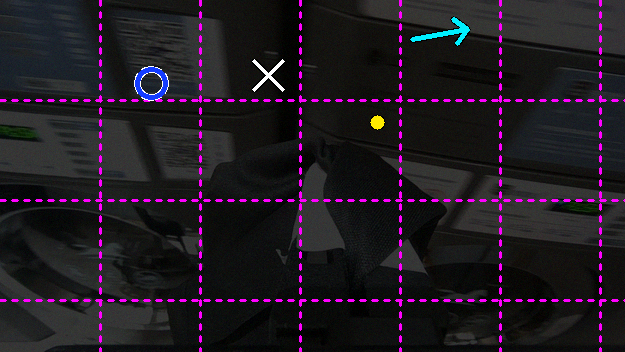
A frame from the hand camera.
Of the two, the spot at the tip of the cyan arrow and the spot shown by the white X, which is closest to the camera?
spot at the tip of the cyan arrow
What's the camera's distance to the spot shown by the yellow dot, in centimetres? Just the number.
34.0
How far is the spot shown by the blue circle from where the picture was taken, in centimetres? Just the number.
34.2
